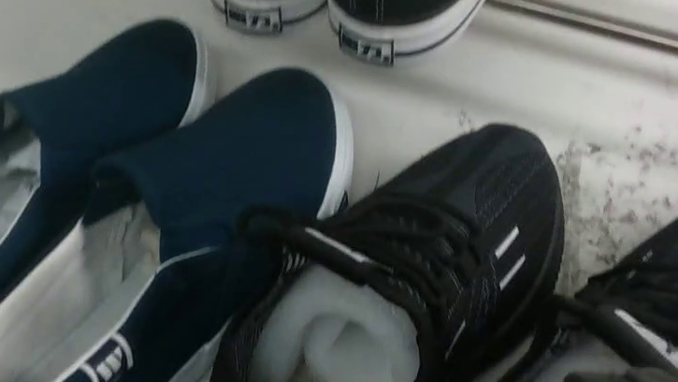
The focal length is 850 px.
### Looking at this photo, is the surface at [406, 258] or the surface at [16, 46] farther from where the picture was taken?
The surface at [16, 46]

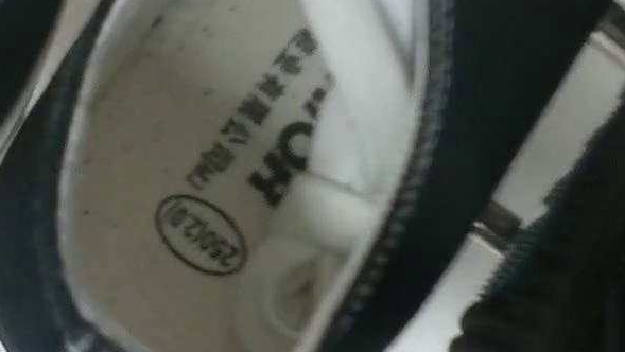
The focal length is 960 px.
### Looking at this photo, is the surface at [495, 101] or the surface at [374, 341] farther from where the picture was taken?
The surface at [495, 101]

